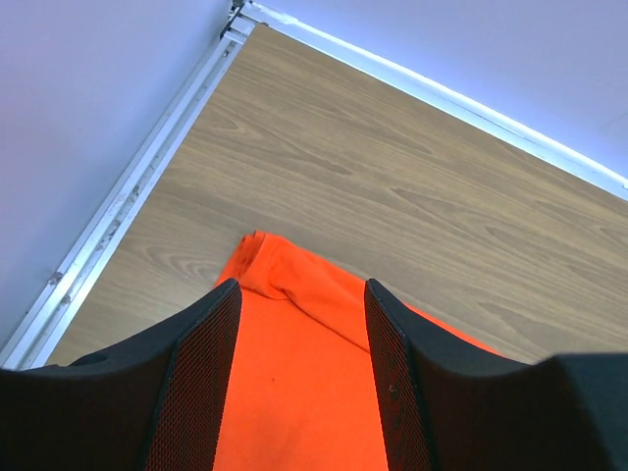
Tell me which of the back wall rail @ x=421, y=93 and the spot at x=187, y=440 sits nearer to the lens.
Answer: spot at x=187, y=440
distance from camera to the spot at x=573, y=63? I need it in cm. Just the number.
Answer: 43.5
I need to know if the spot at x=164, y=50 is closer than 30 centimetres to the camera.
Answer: no
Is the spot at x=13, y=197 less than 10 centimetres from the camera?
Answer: no
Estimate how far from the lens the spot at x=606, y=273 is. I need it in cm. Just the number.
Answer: 47.3
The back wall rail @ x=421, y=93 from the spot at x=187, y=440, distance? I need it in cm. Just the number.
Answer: 50.3
